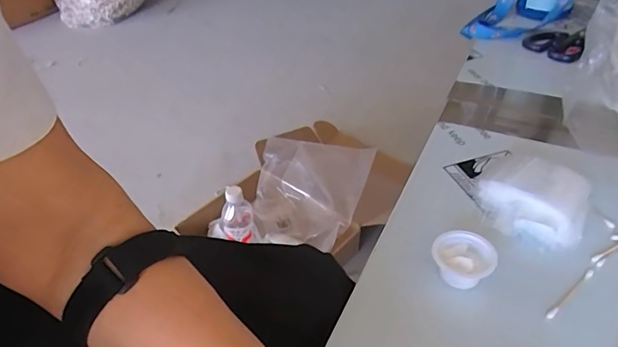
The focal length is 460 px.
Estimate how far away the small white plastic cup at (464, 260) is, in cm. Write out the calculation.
Edges: (432, 256), (498, 256)
Physical size ~ 6.0 cm
Size in pixels = 498 - 432 = 66 px
Depth = focal length * physical size / size in pixels = 460 * 6.0 / 66 = 41.8 cm
